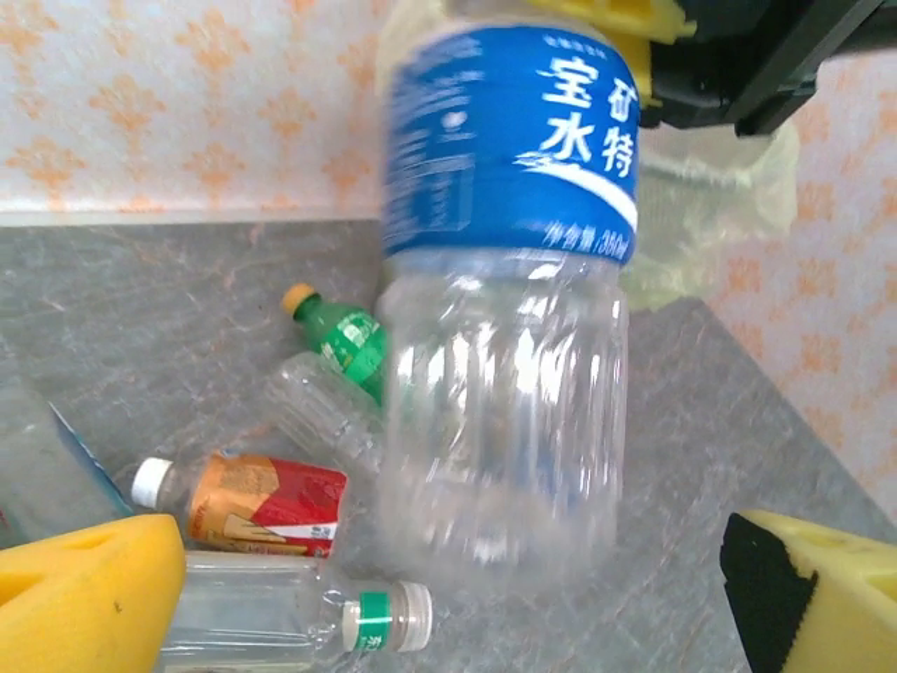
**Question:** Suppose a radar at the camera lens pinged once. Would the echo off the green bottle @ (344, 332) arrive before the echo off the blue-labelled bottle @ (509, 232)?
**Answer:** no

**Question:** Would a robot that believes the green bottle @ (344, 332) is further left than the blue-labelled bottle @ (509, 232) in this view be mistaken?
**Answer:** no

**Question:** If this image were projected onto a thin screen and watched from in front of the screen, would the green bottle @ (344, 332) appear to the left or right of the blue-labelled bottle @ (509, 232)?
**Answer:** left

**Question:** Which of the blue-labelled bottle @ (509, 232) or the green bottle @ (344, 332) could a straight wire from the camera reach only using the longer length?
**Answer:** the green bottle

